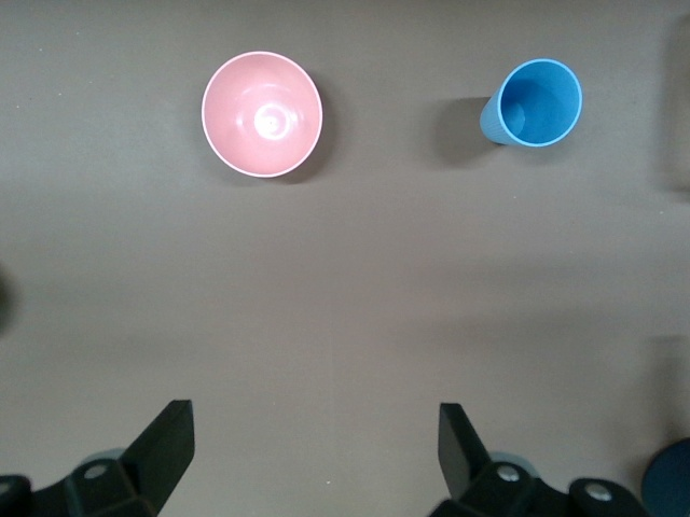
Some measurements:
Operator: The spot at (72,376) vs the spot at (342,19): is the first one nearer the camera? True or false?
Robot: False.
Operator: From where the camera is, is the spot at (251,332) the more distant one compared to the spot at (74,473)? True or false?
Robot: True.
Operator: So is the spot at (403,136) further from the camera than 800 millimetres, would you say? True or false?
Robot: False.
